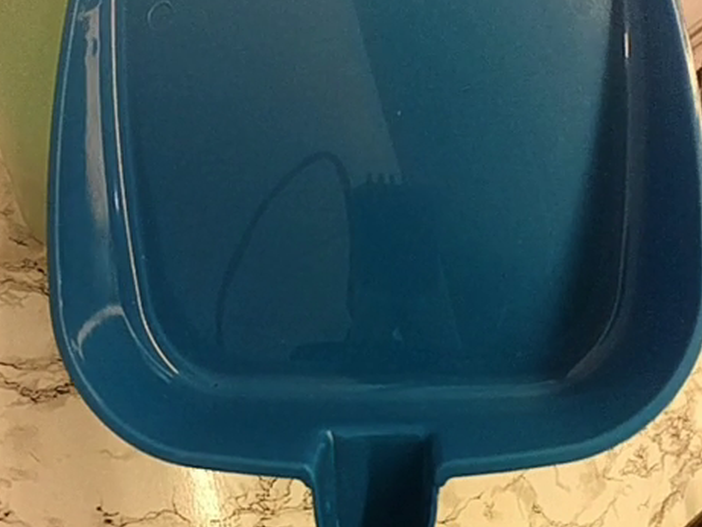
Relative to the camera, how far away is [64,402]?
30.4 cm

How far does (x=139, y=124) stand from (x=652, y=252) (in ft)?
0.346

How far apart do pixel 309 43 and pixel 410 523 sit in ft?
0.295

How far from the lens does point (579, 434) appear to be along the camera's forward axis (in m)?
0.075

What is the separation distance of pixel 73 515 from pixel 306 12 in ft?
1.079

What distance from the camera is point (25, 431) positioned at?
0.932ft

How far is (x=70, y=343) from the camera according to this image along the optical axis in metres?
0.082

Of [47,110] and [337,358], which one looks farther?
[47,110]

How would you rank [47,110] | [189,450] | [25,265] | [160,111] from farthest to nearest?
[25,265] → [47,110] → [160,111] → [189,450]

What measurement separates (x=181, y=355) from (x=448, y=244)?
5.7cm

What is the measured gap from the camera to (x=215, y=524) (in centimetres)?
31.4

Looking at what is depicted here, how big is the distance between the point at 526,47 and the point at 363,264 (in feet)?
0.175

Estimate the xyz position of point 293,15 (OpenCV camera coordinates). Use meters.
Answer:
(-0.012, -0.050, 0.095)

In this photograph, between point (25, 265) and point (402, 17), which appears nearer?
point (402, 17)

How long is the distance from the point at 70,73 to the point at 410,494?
0.100 metres

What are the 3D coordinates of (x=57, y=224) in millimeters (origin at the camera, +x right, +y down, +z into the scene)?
(-53, -8, 83)

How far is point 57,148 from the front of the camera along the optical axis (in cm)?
8.4

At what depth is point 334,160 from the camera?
0.314 feet

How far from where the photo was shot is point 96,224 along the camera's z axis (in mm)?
93

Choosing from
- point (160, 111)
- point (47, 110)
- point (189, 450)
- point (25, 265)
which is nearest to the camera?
point (189, 450)

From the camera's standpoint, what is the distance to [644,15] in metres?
0.084

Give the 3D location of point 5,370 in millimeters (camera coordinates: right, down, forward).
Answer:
(-239, 68, 294)

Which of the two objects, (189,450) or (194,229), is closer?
(189,450)
